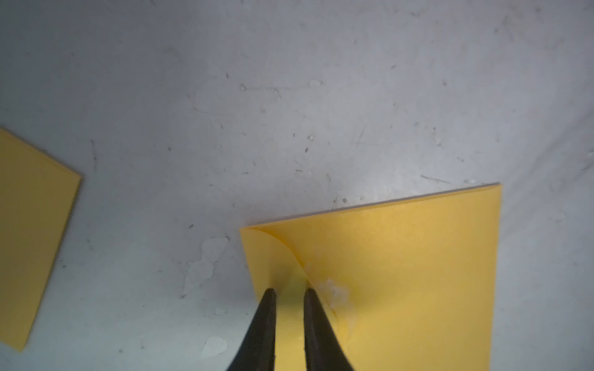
What tool-frame translation puts the tip on the yellow envelope seen at 397,263? Reply in plain English.
=> In gripper coordinates, the offset from the fingertips to the yellow envelope seen at 397,263 is 1.9 inches right, 0.6 inches up and 0.2 inches forward.
